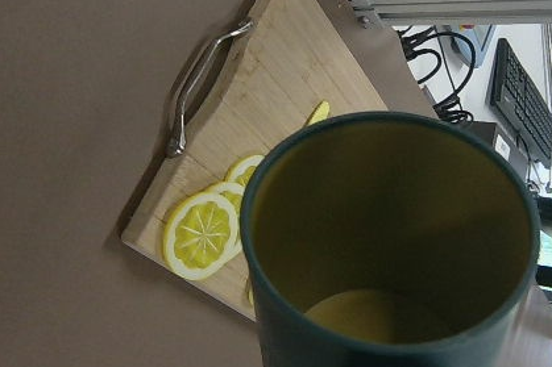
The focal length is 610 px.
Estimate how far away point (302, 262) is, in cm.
20.3
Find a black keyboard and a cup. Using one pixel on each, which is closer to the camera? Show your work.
Black keyboard: at (517, 97), depth ≈ 128.5 cm
Cup: at (420, 303), depth ≈ 21.4 cm
Comparison: 21.4 < 128.5
Closer: cup
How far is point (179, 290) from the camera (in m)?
0.42
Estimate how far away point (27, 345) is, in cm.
33.1
